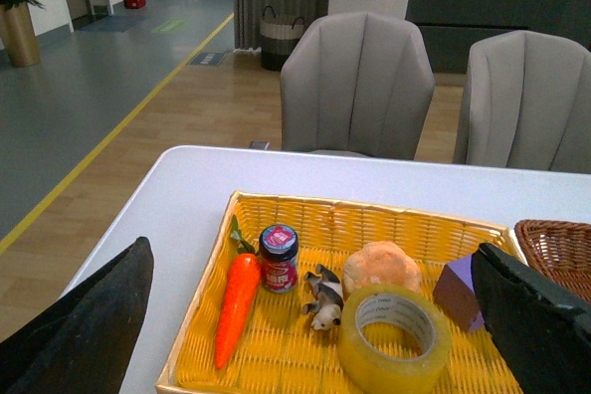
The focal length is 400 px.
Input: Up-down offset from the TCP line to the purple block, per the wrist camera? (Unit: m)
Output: 0.285 meters down
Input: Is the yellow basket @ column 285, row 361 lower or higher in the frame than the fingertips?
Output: lower
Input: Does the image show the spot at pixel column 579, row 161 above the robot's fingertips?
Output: yes
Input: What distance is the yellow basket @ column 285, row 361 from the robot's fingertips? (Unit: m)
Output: 0.370 meters
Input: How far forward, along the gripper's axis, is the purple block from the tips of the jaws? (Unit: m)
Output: 0.244 meters
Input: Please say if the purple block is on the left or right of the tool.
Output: right
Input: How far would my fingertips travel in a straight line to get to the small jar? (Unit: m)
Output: 0.362 meters
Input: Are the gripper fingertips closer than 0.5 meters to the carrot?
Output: yes
